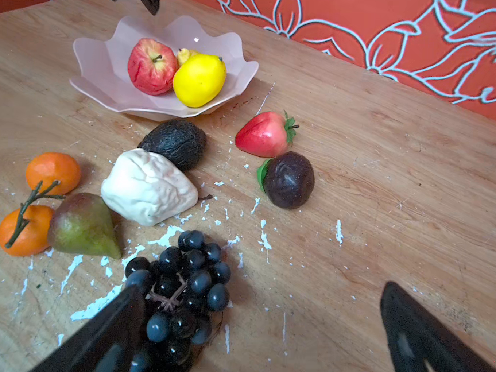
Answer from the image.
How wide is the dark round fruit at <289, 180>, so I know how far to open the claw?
about 5.9 centimeters
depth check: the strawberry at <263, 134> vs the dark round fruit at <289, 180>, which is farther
the strawberry
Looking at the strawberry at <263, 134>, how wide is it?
about 7.0 centimeters
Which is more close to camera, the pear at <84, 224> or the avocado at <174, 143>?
the pear
